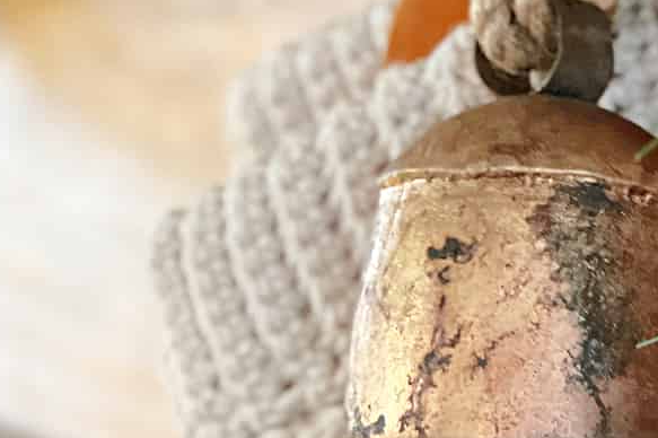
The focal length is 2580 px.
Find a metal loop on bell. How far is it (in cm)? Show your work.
Pixel: (569, 55)
Edges: (492, 92), (613, 32)
Size in the image = √((613 − 492)² + (92 − 32)²) = 135 px
Physical size ≈ 3.8 cm
Distance from the camera = focal length × physical size ÷ size in the image = 2580 × 3.8 ÷ 135 = 72.6 cm
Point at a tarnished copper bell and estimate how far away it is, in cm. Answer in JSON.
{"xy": [533, 358], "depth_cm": 66.0}
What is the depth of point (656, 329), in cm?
67.7
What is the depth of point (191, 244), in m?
0.909
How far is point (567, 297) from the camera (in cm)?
66.5
